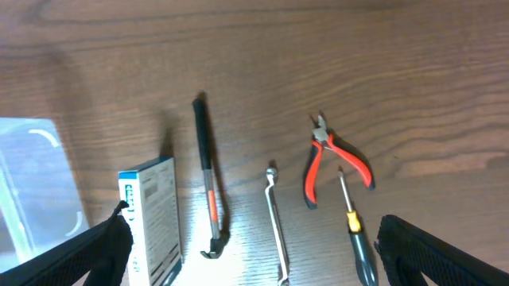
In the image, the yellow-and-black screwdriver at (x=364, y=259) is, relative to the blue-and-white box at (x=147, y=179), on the right.
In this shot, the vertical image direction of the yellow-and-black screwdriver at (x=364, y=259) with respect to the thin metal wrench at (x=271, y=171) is down.
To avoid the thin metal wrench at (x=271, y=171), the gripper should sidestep left.
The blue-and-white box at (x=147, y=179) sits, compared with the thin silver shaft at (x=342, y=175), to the left in the photo.
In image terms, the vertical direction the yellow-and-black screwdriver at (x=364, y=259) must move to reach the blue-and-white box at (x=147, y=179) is up.
